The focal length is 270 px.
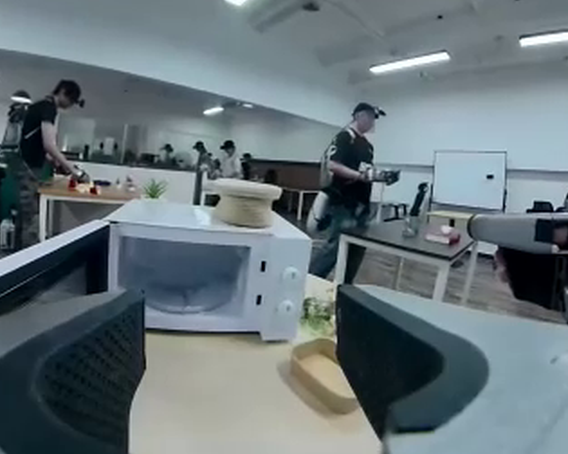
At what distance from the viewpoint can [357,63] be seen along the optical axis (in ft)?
15.473

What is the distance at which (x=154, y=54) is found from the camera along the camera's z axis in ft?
8.831

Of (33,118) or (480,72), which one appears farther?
(480,72)

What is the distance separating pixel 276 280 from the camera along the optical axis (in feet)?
1.957

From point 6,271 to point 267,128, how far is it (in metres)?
6.421

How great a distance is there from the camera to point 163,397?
432 millimetres

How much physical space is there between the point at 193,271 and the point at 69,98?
1.929 meters

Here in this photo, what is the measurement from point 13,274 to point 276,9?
4.148m

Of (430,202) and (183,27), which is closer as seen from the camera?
(183,27)

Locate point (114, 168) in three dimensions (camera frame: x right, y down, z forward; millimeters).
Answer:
(-2031, -625, 2842)

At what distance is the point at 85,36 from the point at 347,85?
16.032 feet

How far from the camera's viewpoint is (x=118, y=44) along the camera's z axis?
2.370 m

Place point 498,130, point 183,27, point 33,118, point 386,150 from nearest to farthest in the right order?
point 33,118 < point 183,27 < point 498,130 < point 386,150

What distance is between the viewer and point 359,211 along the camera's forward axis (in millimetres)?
2376

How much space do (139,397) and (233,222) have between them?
38.5 centimetres

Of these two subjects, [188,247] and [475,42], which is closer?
[188,247]

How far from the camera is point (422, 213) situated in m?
4.868

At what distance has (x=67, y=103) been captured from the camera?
1579 millimetres

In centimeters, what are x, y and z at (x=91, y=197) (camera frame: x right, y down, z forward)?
(-157.0, -17.2, 191.2)

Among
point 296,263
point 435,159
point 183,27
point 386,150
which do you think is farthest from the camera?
point 386,150

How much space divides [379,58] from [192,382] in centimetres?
522.0

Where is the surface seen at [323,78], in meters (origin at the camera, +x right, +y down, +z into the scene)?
(0.838, -2.804, 4.711)

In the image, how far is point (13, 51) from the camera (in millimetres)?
1661
